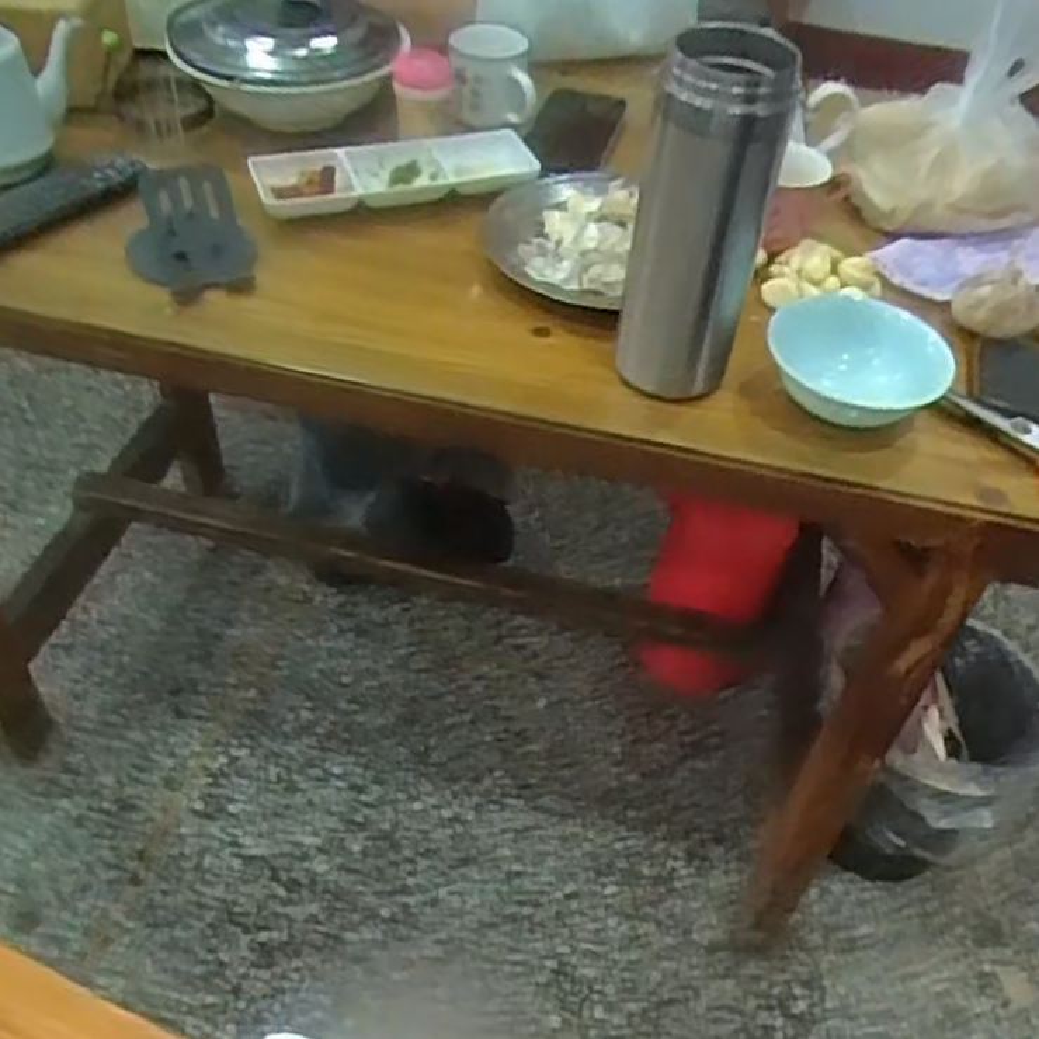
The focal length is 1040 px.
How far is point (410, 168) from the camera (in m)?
0.805
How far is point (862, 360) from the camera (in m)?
0.653
